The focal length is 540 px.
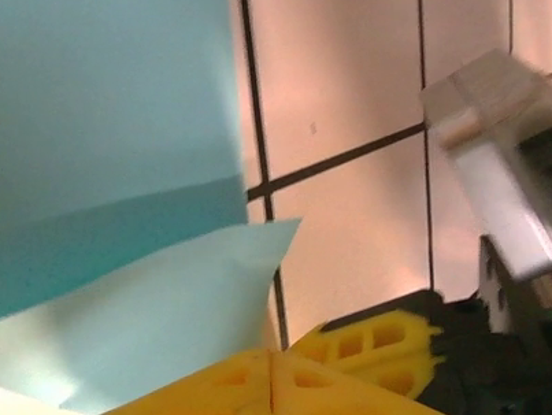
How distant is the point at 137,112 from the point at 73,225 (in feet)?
0.099

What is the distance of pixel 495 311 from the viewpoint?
0.153m

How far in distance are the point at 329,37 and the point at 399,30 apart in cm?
4.6

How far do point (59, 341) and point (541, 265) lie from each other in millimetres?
101

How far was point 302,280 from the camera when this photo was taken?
181 millimetres

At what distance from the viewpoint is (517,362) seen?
0.126 metres

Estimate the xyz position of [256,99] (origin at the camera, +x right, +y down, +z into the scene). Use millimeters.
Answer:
(-6, -31, 155)

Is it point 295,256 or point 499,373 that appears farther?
point 295,256

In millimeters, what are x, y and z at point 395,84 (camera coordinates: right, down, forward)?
(46, -48, 210)

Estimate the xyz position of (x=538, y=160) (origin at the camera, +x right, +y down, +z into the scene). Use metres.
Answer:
(0.046, -0.008, 0.096)

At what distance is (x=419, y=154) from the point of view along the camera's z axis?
9.07 inches

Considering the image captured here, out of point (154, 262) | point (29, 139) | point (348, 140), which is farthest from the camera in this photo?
point (348, 140)

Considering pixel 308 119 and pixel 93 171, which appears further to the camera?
pixel 308 119

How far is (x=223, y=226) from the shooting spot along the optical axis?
15.2 centimetres

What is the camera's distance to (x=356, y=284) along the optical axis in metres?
0.207

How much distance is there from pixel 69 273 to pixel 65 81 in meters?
0.042

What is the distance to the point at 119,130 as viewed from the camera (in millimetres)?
123

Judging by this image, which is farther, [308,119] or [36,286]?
[308,119]

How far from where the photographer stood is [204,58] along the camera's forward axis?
0.139 meters

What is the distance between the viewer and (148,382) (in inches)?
5.48

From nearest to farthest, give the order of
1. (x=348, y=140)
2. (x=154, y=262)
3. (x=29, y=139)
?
(x=29, y=139)
(x=154, y=262)
(x=348, y=140)

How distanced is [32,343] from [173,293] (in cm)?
3.7

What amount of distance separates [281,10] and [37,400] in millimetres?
121
